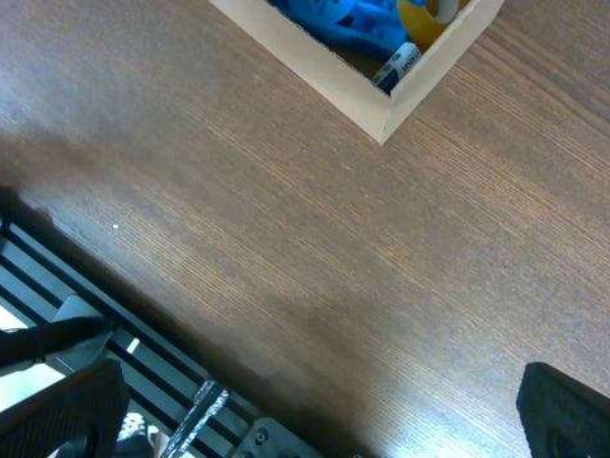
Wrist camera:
Operator: What depth does the camera see point column 606, row 136 at? In inches, please.
Robot: Approximately 12.0 inches.
Operator: How far is point column 483, row 118 from me, looking through this camera? In inches, please.
Robot: About 12.5 inches from the camera.
Operator: How far is point column 247, row 272 from me, looking through this camera? In inches, please.
Robot: I'd estimate 13.2 inches.
Operator: What's the z-distance of point column 228, row 173 from the camera? In inches, please.
Robot: Its depth is about 13.5 inches.
